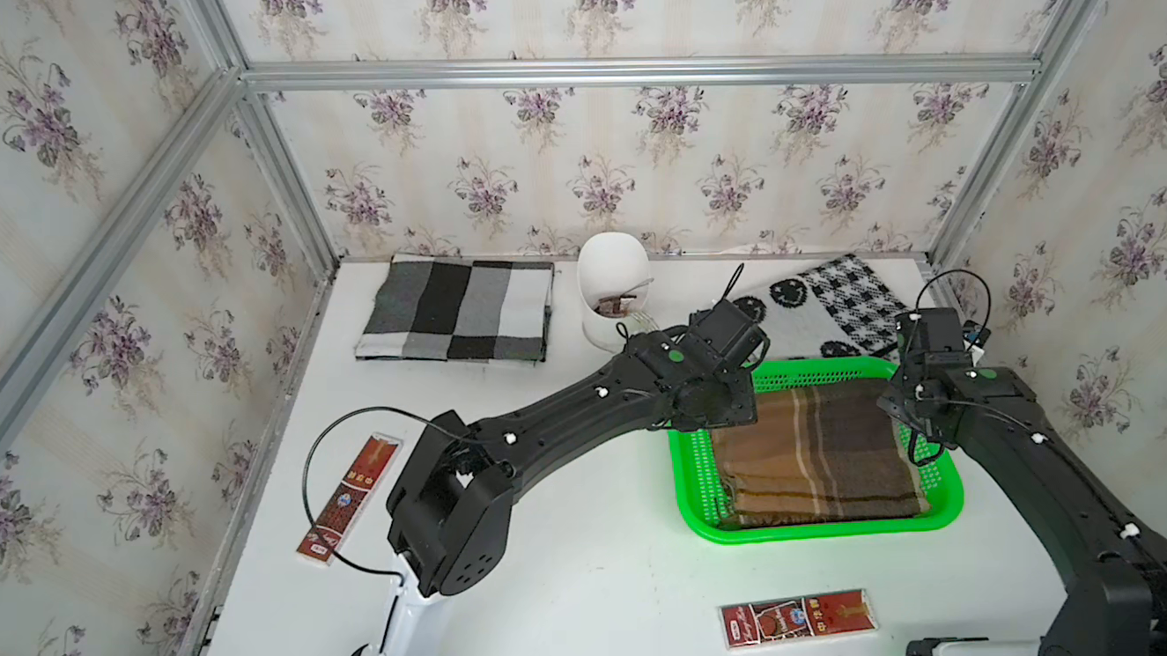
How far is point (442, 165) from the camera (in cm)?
111.5
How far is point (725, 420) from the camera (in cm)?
76.1
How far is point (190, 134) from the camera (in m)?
0.831
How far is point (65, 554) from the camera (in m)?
0.676
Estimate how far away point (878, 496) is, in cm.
87.2
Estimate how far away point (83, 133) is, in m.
0.703
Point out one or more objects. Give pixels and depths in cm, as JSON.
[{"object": "black white checkered scarf", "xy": [426, 308], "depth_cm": 112.2}, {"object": "red flat packet front", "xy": [839, 612], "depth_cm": 80.9}]
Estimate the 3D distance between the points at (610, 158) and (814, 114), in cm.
34.6
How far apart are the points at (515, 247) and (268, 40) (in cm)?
52.0
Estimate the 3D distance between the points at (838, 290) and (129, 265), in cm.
101.5
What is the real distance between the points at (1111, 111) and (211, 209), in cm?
126.8
